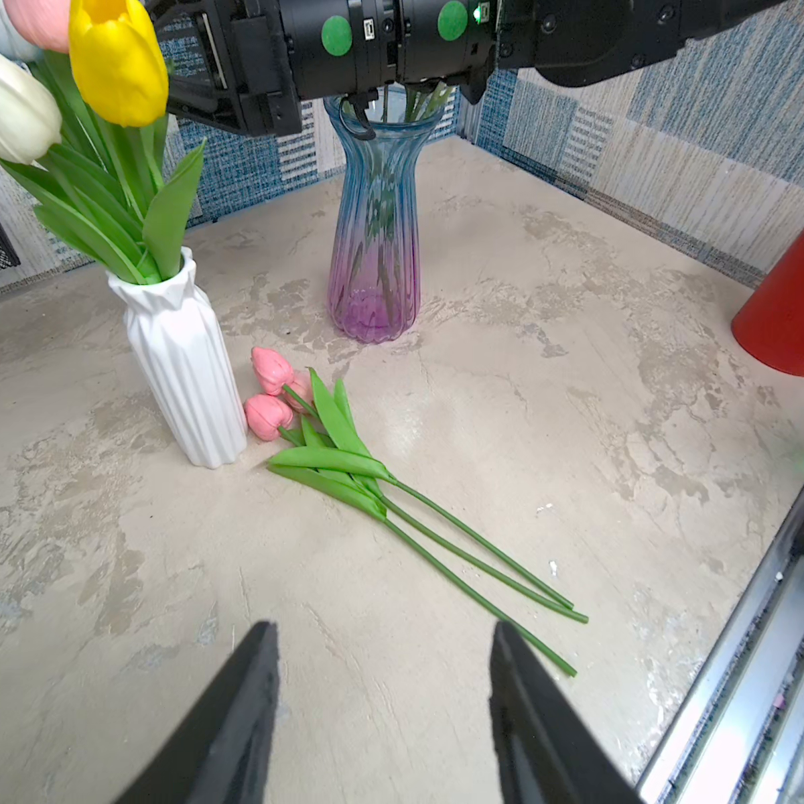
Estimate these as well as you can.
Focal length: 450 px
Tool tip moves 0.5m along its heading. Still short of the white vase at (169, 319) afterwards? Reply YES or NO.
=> NO
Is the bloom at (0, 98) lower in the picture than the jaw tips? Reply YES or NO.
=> NO
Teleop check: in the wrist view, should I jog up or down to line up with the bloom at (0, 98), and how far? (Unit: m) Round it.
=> up 0.10m
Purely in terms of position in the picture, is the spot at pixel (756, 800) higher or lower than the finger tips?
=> lower
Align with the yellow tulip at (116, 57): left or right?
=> left
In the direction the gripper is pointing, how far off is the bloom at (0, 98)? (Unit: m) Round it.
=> 0.13m
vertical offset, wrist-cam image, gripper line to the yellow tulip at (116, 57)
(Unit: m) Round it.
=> up 0.11m
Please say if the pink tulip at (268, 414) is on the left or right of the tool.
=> left
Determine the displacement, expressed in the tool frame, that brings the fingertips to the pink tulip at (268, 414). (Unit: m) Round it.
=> left 0.11m, then down 0.11m, then forward 0.29m
